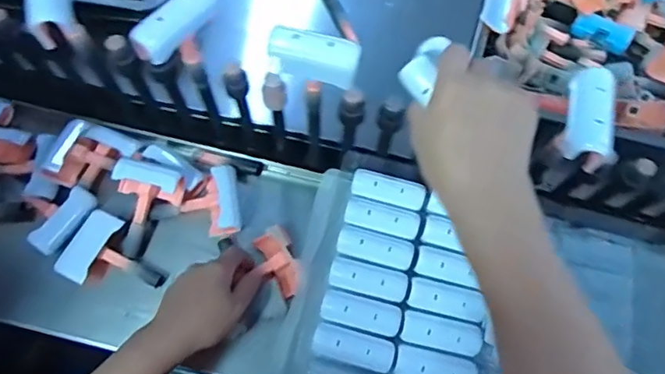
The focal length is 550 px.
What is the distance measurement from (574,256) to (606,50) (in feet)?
0.996

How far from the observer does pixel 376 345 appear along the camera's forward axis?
52.2 cm

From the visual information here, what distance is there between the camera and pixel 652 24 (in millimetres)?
712

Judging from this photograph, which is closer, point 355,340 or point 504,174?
point 504,174

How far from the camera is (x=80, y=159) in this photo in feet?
2.074

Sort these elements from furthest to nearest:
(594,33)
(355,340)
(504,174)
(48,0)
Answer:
(594,33) > (355,340) > (48,0) > (504,174)

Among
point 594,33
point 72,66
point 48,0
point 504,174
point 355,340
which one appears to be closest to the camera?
point 504,174

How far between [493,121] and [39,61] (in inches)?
18.98

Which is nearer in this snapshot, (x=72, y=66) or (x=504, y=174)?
(x=504, y=174)

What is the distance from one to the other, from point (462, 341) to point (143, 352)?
281 mm

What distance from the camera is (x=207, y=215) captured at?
2.159 ft

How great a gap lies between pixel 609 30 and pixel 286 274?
0.521 meters

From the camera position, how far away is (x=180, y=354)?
0.484 metres

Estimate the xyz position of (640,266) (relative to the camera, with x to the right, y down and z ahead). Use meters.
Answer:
(0.327, 0.083, 0.580)

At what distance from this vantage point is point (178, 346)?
48.2cm

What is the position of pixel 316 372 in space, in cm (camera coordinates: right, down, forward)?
(-1.4, 17.5, 53.8)

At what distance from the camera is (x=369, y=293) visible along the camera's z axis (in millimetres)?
534

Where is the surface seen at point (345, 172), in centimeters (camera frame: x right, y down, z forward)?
(1.5, -1.7, 59.4)

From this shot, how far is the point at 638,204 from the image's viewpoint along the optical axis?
0.549 metres

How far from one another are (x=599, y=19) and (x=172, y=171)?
57.9cm

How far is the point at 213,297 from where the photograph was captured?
1.679 ft

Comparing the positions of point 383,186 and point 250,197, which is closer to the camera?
point 383,186

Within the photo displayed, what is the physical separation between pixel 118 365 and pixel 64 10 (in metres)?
0.298
